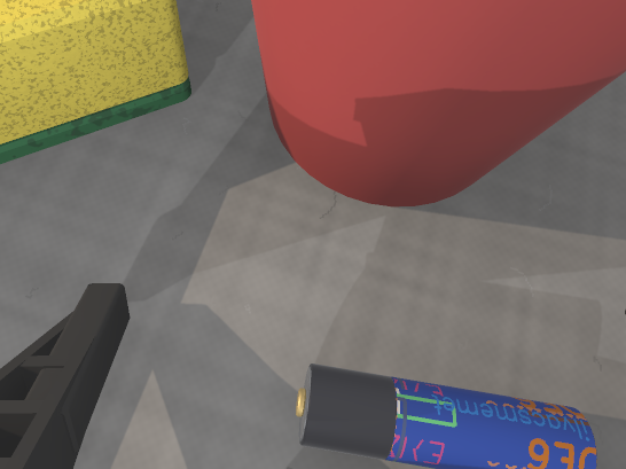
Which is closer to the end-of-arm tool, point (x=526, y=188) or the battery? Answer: The battery.
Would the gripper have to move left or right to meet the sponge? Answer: Left.
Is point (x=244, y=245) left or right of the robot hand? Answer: Left.
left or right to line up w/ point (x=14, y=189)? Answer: Left.
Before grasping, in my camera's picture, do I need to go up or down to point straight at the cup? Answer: Up.
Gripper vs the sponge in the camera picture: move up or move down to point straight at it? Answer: Up.
